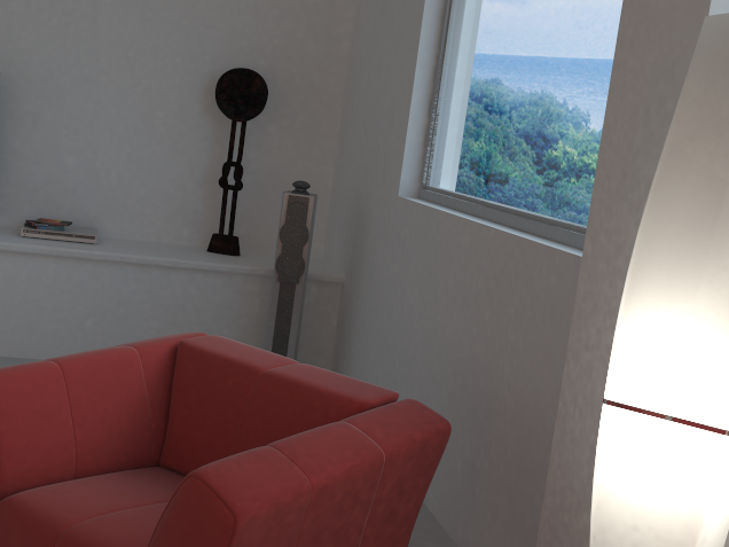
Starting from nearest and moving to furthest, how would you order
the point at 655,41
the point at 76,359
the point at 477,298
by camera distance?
the point at 655,41 < the point at 76,359 < the point at 477,298

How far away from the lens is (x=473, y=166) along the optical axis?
14.6ft

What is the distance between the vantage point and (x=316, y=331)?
6.01m

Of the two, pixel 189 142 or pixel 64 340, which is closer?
pixel 64 340

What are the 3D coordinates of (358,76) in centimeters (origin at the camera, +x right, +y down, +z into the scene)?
(-4, -119, 609)

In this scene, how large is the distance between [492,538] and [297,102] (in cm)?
351

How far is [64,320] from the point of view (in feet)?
18.5

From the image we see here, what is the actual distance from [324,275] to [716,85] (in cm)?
417

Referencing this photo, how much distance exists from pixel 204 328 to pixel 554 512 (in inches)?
135

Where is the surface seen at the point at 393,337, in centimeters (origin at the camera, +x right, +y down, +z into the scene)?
(14, 31, 491)

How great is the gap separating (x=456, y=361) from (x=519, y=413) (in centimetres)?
64

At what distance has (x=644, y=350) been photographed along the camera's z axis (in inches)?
74.3

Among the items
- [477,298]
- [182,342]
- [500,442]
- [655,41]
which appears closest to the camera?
[655,41]

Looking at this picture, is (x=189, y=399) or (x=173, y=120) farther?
(x=173, y=120)

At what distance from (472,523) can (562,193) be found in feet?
4.06

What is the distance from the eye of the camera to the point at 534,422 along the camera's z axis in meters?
3.35

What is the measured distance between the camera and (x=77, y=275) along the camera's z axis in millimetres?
5610

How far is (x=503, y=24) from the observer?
4267 millimetres

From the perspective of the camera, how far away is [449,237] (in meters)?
4.28

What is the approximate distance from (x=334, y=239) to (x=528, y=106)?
2526mm

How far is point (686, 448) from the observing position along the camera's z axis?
73.2 inches

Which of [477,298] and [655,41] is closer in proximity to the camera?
[655,41]

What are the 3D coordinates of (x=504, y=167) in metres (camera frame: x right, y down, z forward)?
(0.56, -0.42, 4.11)
